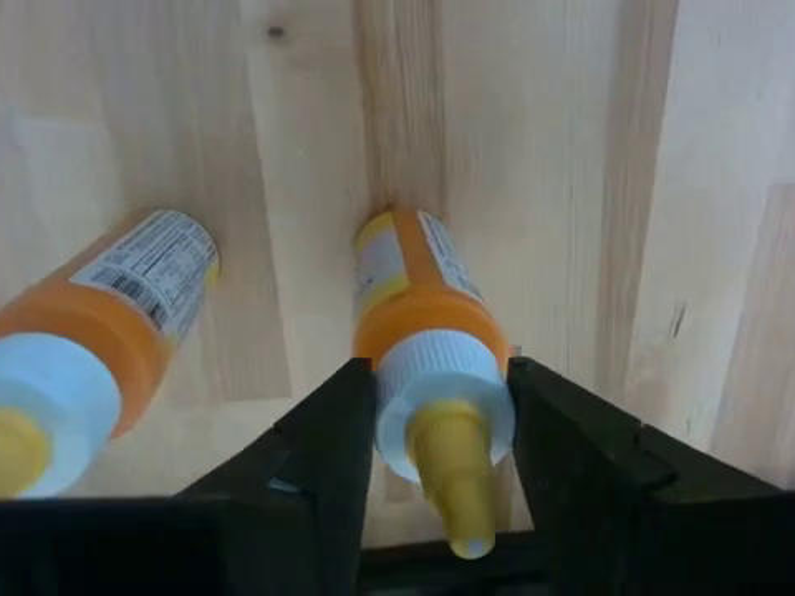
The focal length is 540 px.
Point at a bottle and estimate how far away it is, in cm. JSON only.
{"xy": [50, 388], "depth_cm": 9.0}
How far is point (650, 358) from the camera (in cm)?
21.2
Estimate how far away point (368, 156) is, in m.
0.170
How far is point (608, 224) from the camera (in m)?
0.188
